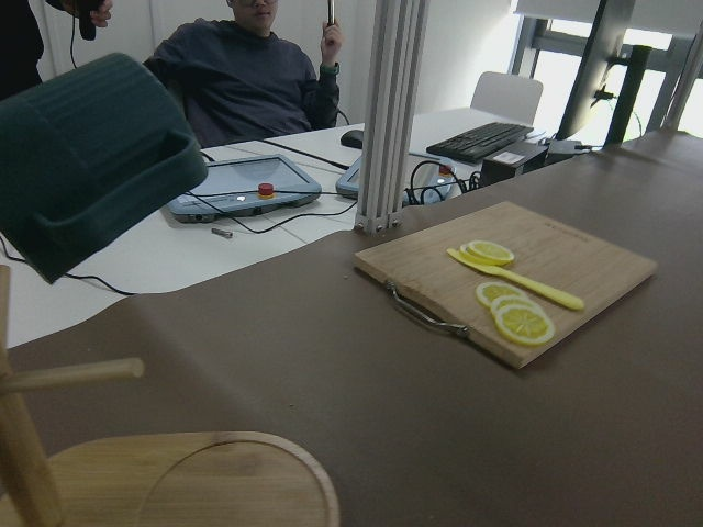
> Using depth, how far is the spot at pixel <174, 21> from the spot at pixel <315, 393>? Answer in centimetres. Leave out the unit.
231.4
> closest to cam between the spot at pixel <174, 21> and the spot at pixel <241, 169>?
spot at pixel <241, 169>
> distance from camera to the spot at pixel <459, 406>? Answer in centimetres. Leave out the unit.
44.0
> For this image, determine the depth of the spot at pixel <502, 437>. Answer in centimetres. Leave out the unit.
41.5
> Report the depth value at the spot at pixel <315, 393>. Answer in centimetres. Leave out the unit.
44.1
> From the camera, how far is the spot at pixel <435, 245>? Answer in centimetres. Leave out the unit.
65.9
